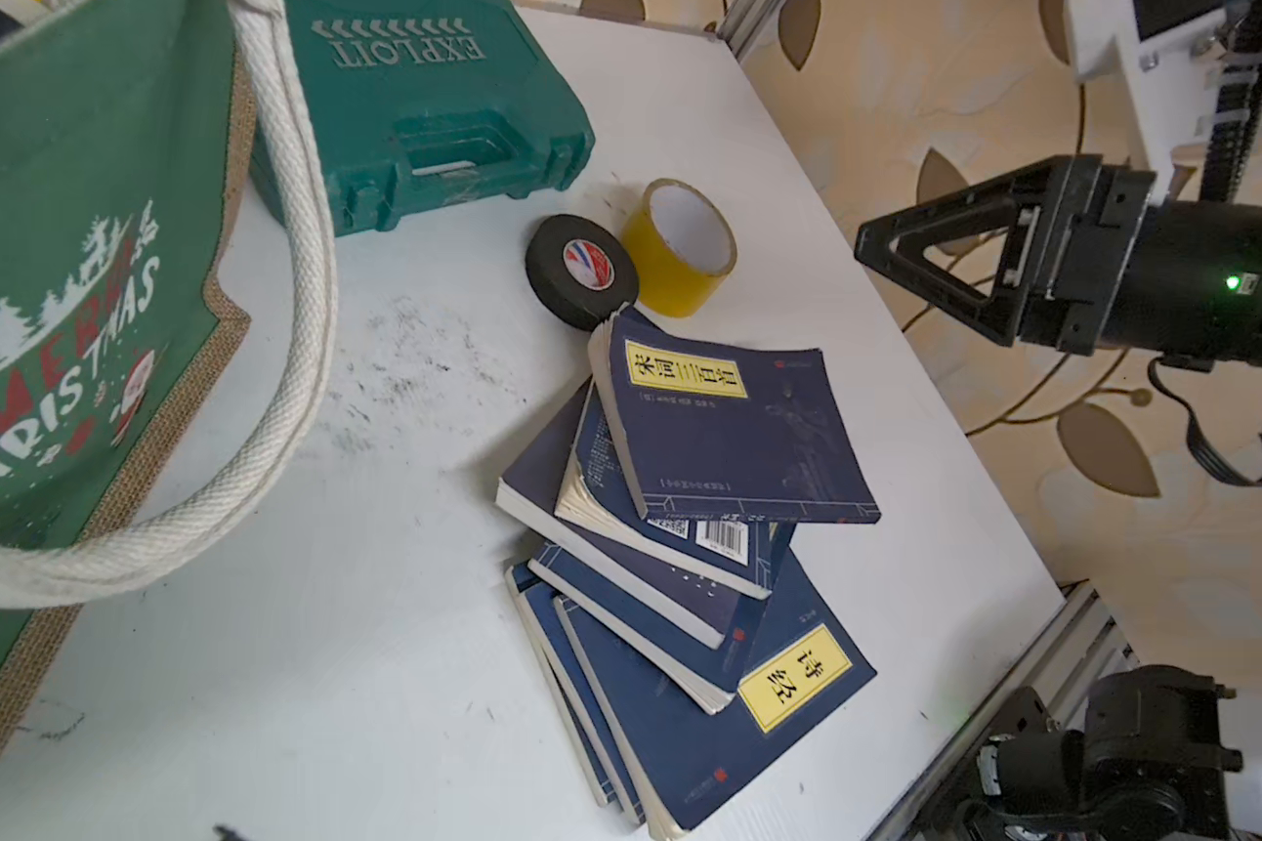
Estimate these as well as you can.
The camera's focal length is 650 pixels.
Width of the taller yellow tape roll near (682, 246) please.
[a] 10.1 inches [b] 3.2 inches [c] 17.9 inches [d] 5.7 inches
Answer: [b] 3.2 inches
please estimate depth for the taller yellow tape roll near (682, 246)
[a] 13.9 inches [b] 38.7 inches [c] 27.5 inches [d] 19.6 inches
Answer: [d] 19.6 inches
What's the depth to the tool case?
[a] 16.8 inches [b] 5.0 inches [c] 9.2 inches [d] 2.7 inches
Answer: [a] 16.8 inches
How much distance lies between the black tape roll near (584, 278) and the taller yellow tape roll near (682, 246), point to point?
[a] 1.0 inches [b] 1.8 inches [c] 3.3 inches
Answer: [c] 3.3 inches
